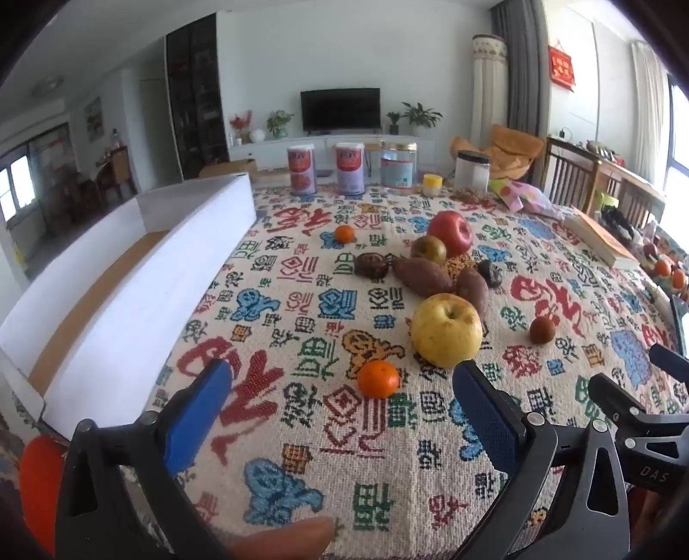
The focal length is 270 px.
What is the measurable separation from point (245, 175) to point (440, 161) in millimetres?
2824

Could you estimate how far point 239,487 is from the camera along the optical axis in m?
0.142

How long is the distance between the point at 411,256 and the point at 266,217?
1.013ft

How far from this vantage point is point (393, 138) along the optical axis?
246.1 cm

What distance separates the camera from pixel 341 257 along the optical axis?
1.237ft

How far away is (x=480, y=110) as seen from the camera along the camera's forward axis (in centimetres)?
203.7

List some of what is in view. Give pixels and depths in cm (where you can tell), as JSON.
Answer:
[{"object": "yellow apple", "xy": [447, 331], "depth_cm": 20.0}, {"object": "red apple", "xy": [451, 233], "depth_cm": 32.9}, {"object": "small brown fruit", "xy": [541, 330], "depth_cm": 21.9}, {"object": "brown-green pear", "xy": [427, 249], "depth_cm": 31.7}, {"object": "white box", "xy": [129, 297], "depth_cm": 18.3}, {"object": "book", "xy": [601, 241]}]

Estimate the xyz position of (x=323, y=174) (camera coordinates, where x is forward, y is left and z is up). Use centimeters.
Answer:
(261.7, 18.0, 115.5)

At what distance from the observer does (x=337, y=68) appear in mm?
2173

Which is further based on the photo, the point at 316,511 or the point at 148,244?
the point at 148,244

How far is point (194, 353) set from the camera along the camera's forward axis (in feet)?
0.801

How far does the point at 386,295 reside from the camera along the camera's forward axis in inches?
12.08

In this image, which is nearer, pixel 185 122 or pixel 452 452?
pixel 452 452

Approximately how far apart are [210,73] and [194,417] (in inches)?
139.71

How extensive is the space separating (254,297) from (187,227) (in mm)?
120

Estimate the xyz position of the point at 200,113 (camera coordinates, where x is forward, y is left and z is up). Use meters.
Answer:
(2.413, 1.714, 2.099)

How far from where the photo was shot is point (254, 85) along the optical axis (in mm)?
2304
